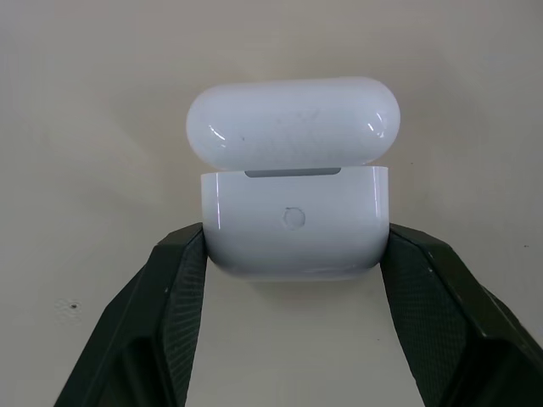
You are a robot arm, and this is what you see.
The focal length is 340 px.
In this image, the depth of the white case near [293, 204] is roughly 8.3 cm.
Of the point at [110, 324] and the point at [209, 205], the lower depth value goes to the point at [110, 324].
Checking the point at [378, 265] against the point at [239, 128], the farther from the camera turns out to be the point at [378, 265].
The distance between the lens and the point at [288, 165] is 8.0 cm.
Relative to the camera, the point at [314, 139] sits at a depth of 7.5 cm.
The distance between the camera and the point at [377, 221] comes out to 8.4 cm.
